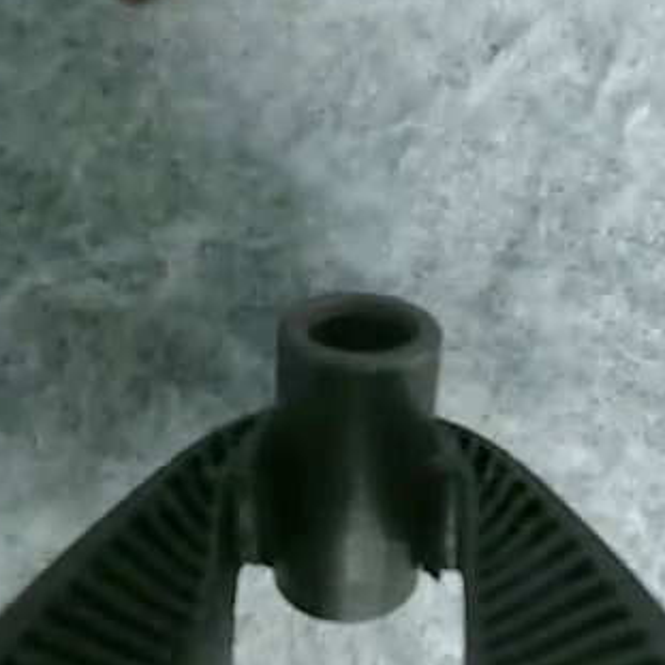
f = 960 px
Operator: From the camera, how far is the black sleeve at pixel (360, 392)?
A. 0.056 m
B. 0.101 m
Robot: B
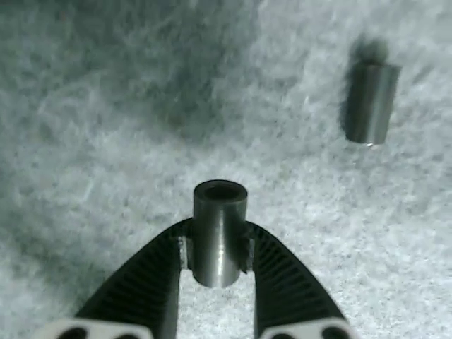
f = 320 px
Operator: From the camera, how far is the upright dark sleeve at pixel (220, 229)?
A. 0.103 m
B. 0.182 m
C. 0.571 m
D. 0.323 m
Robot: A
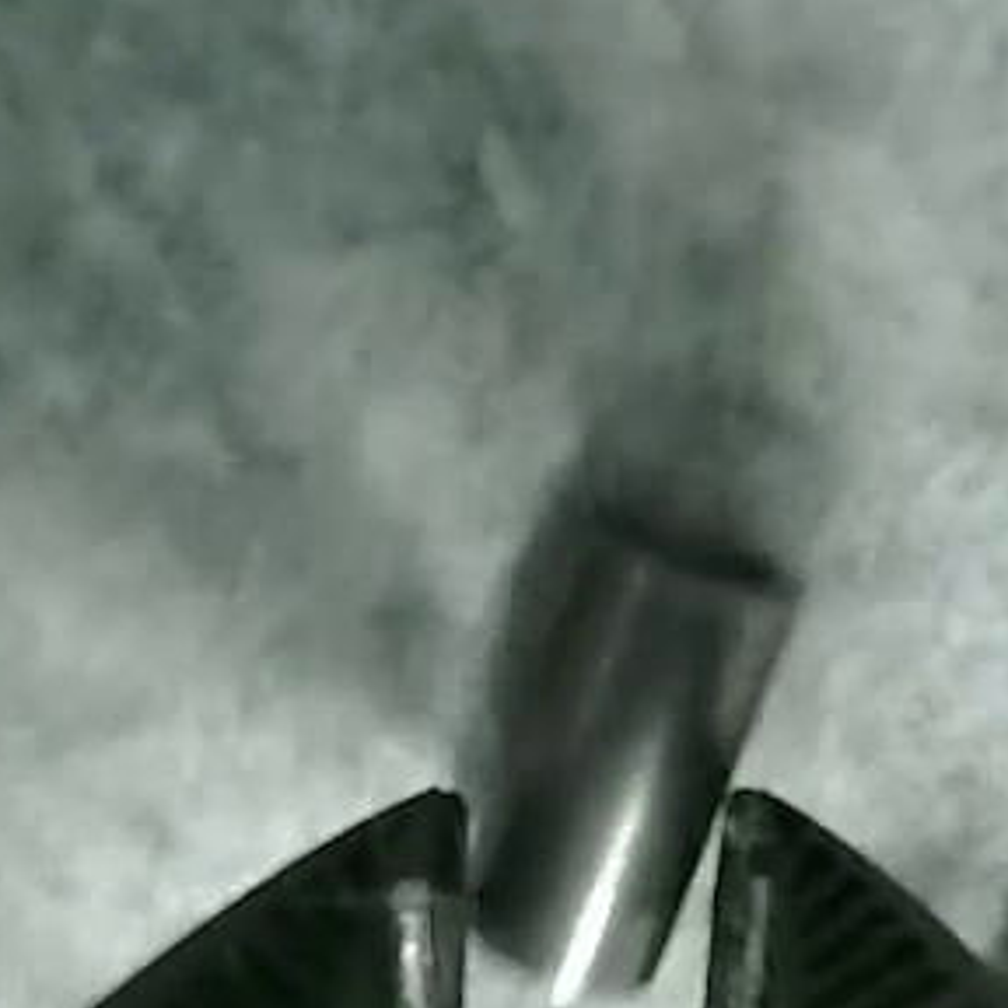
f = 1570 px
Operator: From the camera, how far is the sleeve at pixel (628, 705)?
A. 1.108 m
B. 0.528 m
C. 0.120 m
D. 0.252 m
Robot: C
